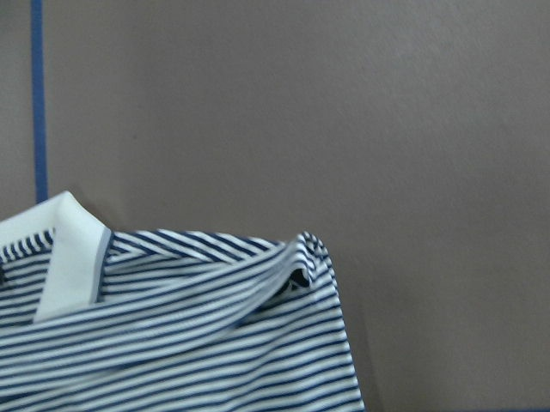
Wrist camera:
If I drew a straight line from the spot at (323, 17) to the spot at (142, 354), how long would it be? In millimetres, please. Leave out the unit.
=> 234
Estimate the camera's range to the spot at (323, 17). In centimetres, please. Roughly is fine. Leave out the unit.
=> 24
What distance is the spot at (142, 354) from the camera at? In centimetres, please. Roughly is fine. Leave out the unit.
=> 24
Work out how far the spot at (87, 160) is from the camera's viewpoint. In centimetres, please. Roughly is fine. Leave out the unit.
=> 27
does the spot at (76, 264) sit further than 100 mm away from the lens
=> Yes.
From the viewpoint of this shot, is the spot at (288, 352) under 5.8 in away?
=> No.
